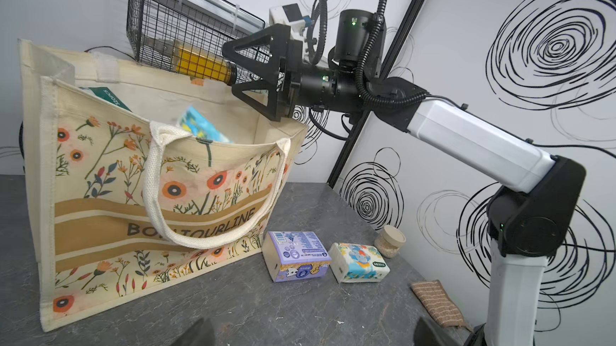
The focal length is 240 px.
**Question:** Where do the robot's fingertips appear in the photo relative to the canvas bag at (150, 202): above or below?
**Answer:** Below.

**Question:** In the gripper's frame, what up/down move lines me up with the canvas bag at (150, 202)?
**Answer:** 3.5 centimeters down.

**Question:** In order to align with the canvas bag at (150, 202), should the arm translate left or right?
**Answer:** Left.

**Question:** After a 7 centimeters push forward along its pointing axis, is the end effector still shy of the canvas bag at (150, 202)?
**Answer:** Yes.

